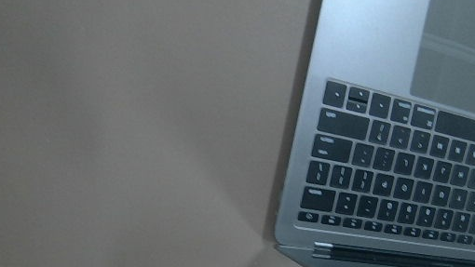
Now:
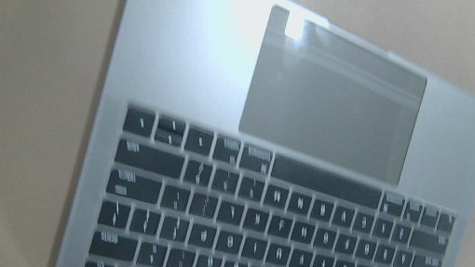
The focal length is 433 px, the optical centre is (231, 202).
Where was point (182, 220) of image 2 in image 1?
[367, 174]
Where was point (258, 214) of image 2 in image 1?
[425, 163]
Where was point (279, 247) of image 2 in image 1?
[442, 190]
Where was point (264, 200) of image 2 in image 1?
[430, 151]
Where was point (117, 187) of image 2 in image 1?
[321, 150]
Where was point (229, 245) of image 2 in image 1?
[403, 190]
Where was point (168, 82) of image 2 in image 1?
[355, 58]
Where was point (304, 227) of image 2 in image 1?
[460, 171]
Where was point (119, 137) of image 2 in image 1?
[320, 109]
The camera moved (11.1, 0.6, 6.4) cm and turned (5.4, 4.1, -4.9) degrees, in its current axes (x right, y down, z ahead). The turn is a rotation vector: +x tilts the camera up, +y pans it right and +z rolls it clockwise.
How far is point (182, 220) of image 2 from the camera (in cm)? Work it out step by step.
In image 1: (367, 174)
Lens distortion: small
With the camera's turn undone = (367, 174) rotated by (-5.4, -4.1, 4.9) degrees = (334, 225)
Disparity in x = 334 - 182 = 152 px
Pixels from centre = 334 - 231 = 103 px
Depth = (focal length × move right - pixels from centre × move ahead) / disparity = (433 × 11.1 - 103 × 6.4) / 152 = (4806.3 - 659.2) / 152 = 4147.1 / 152 = 27.3 cm
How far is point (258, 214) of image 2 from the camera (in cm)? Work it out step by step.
In image 1: (425, 163)
Lens distortion: small
With the camera's turn undone = (425, 163) rotated by (-5.4, -4.1, 4.9) degrees = (389, 219)
Disparity in x = 389 - 258 = 131 px
Pixels from centre = 389 - 231 = 158 px
Depth = (focal length × move right - pixels from centre × move ahead) / disparity = (433 × 11.1 - 158 × 6.4) / 131 = (4806.3 - 1011.2) / 131 = 3795.1 / 131 = 29.0 cm
